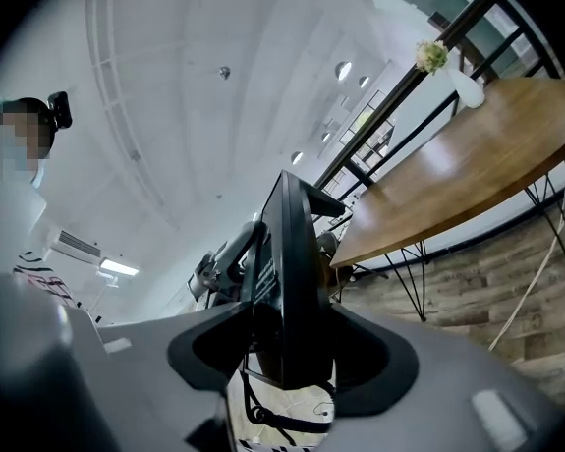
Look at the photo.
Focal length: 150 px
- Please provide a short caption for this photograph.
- Tilted wide-angle view of an indoor room
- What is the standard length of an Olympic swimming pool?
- 50 metres
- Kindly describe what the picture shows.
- A tilted wide-angle view shows a room with a wooden table, a white vase of pale flowers, a black object in the centre, a partly visible person at the left, and a pale ceiling with lights.
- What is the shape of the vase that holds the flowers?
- Rounded and elongated
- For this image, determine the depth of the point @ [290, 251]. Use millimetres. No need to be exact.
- 106 mm.
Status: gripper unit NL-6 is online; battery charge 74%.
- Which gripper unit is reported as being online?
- NL-6
